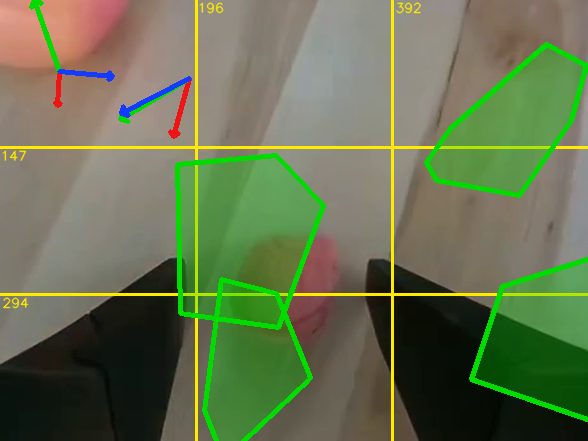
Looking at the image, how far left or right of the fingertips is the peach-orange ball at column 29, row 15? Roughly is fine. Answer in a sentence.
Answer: The arm's lateral step to align the jaws with the peach-orange ball at column 29, row 15 is 6 cm to the left.
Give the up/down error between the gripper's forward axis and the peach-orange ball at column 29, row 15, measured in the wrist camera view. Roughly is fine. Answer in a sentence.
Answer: The gripper's vertical error to the peach-orange ball at column 29, row 15, expressed in its own frame, is 6 cm up.
